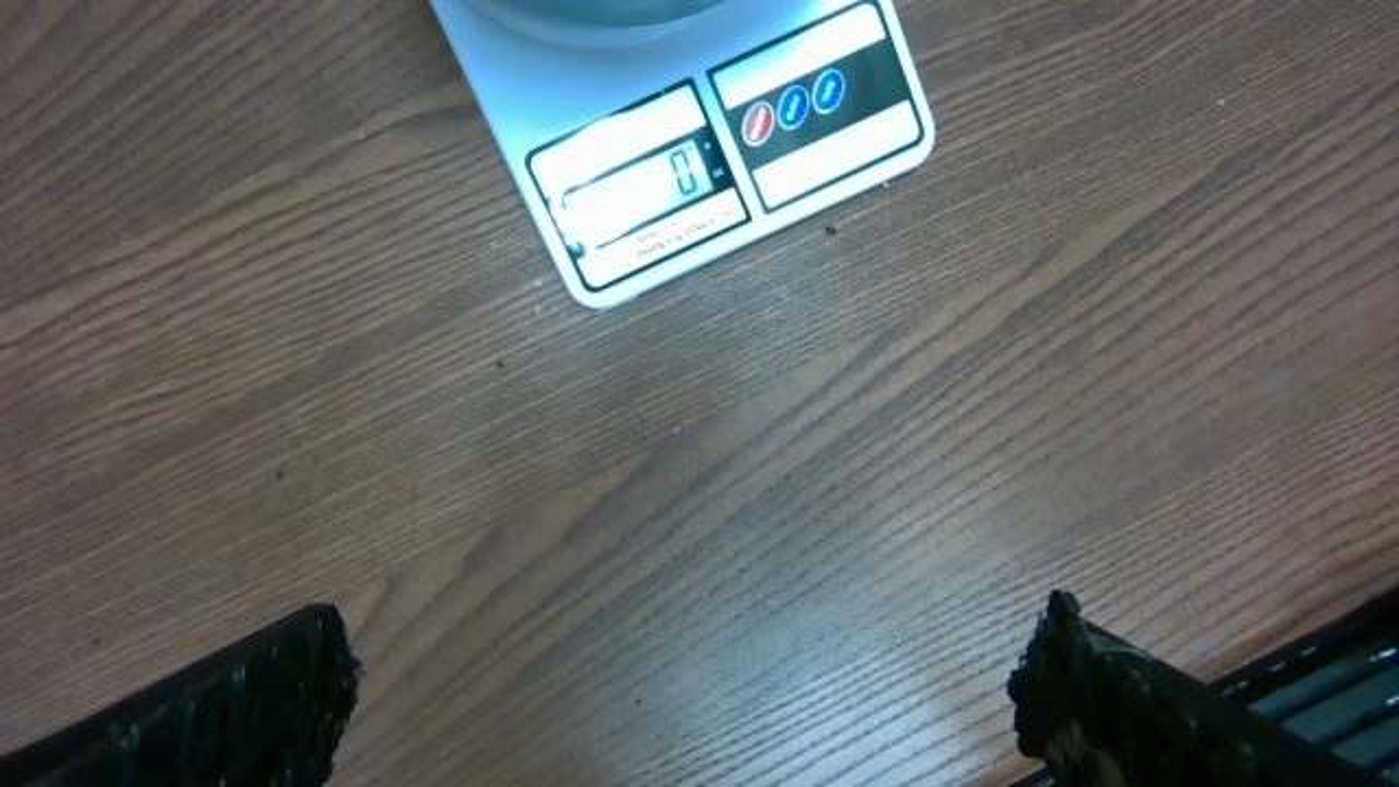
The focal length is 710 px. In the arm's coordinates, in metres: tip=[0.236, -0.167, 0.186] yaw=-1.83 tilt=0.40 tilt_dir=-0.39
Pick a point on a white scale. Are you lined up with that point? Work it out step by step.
White scale: pixel (691, 134)
Spot straight below the gripper: (673, 449)
Error right in the image ≈ 0.006 m
Error up in the image ≈ 0.118 m
Image right, in the arm's axes = (cos(yaw), sin(yaw)) = (cos(-1.83), sin(-1.83)) = (-0.256, -0.967)
Image up, in the arm's axes = (-sin(yaw), cos(yaw)) = (0.967, -0.256)
Move = error right * image right + error up * image up = 0.006 * (-0.256, -0.967) + 0.118 * (0.967, -0.256) = (0.113, -0.036) m
Target = tip + move = (0.236, -0.167) + (0.113, -0.036) = (0.349, -0.203) m
Length of the move = sqrt(0.113^2 + (-0.036)^2) = 0.119 m
Lined up (within 0.02 m)? 0.119 >= 0.02, so no
